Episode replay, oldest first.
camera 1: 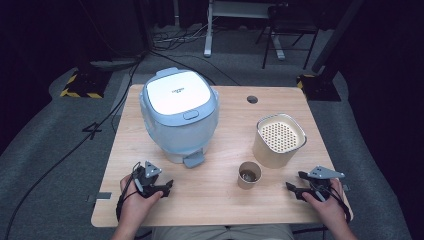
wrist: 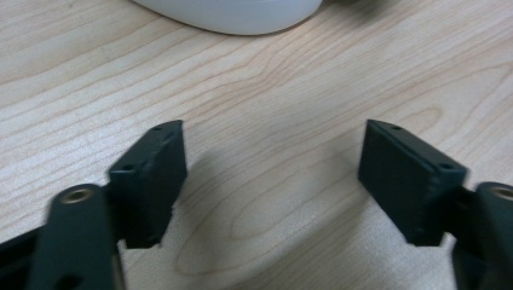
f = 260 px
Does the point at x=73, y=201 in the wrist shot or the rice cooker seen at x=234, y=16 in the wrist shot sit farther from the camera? the rice cooker seen at x=234, y=16 in the wrist shot
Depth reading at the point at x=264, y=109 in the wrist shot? roughly 4.7 inches
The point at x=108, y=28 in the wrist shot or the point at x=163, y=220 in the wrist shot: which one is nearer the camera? the point at x=163, y=220 in the wrist shot
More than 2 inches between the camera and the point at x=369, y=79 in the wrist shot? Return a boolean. true
